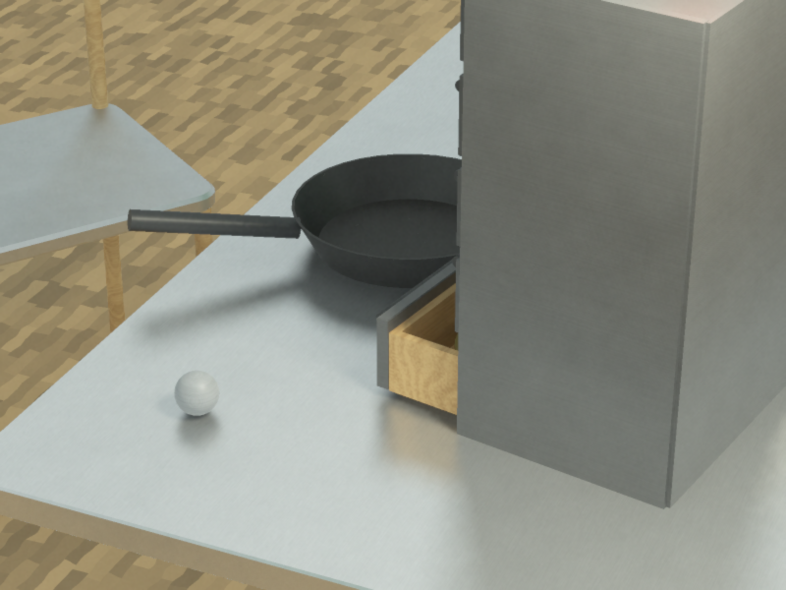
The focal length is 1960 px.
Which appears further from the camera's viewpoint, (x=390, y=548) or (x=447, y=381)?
(x=447, y=381)

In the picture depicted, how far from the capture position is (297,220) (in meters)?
1.97

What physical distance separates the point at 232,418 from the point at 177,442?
2.31 inches

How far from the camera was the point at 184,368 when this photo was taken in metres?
1.81

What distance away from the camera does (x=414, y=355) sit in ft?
5.66

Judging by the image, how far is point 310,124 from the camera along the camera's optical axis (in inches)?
171.66

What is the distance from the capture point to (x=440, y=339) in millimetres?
1799

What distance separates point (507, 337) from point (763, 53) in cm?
31.7

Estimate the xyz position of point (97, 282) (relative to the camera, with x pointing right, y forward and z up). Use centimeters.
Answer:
(-56.0, 372.8, 2.3)

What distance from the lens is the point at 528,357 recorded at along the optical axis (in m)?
1.63

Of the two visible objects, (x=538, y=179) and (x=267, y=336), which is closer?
(x=538, y=179)

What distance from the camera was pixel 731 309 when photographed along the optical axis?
1.61 m

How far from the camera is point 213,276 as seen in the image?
77.29 inches

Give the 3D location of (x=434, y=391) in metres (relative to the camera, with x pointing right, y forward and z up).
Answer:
(0.037, 1.730, -0.085)

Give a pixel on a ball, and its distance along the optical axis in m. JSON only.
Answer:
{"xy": [196, 392], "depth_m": 1.716}

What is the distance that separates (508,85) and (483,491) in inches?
13.59

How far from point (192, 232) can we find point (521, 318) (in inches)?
17.82

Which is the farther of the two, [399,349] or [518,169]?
[399,349]
